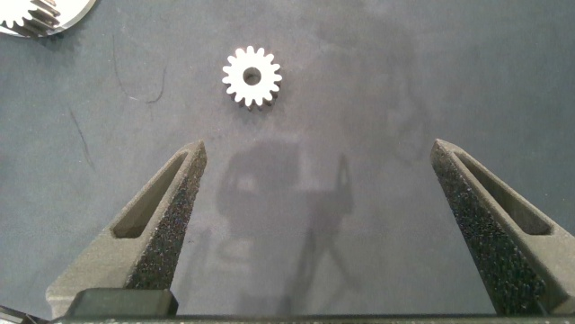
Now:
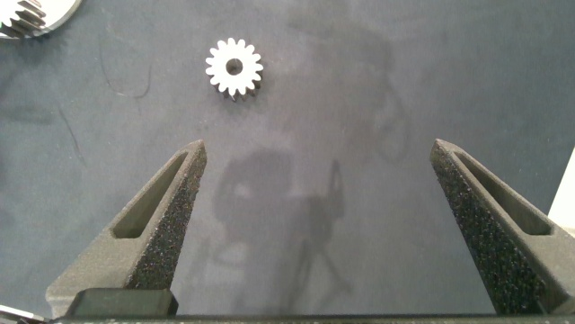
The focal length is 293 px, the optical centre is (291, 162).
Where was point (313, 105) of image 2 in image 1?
[331, 118]
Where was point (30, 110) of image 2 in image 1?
[40, 111]
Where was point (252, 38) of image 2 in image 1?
[272, 45]
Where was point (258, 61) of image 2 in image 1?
[277, 71]
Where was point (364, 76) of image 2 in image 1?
[386, 89]
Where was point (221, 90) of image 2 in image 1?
[237, 100]
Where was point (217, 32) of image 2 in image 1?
[236, 38]
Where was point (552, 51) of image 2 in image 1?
out of view
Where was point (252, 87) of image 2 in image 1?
[269, 98]
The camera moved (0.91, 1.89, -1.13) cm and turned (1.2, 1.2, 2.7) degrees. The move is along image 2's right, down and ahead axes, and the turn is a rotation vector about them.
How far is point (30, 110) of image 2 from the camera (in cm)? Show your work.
Same point in image 1: (40, 111)
Lens distortion: small
Without the rotation = (40, 111) rotated by (-1.2, -1.2, -2.7) degrees = (28, 129)
Disparity in y = 129 - 110 = 19 px
Pixels from centre = 129 - 162 = -33 px
Depth = (focal length * move down - pixels from centre * move ahead) / disparity = (293 * 1.89 - (-33) * (-1.13)) / 19 = (553.77 - 37.29) / 19 = 516.48 / 19 = 27.2 cm
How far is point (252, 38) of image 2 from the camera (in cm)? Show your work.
Same point in image 1: (272, 45)
Lens distortion: small
Without the rotation = (272, 45) rotated by (-1.2, -1.2, -2.7) degrees = (261, 53)
Disparity in y = 53 - 38 = 15 px
Pixels from centre = 53 - 162 = -109 px
Depth = (focal length * move down - pixels from centre * move ahead) / disparity = (293 * 1.89 - (-109) * (-1.13)) / 15 = (553.77 - 123.17) / 15 = 430.6 / 15 = 28.7 cm
